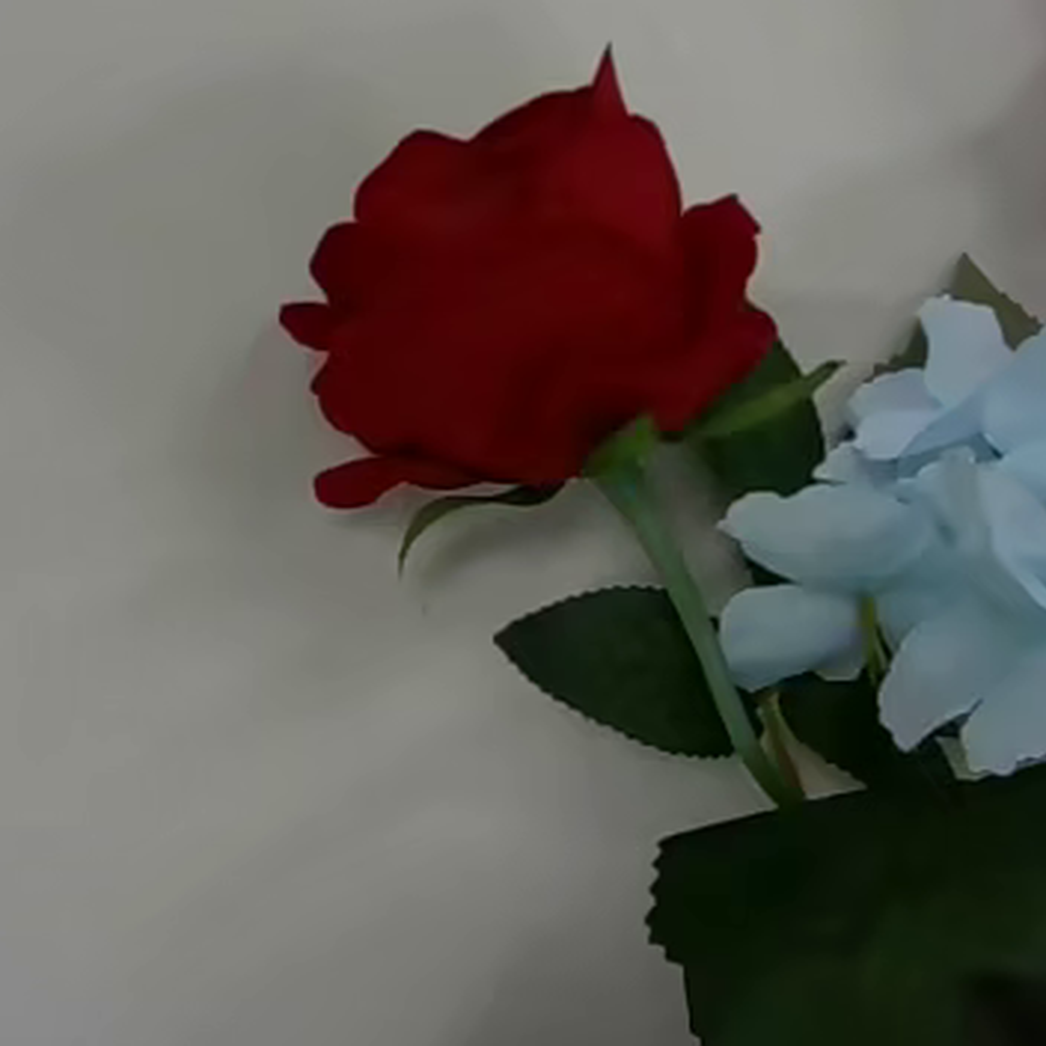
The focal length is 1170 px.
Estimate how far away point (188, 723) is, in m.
0.221
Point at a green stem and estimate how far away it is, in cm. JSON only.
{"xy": [699, 631], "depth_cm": 23.1}
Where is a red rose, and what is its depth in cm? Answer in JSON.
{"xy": [548, 283], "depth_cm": 18.2}
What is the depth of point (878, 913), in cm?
23.9
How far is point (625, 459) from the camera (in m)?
0.199
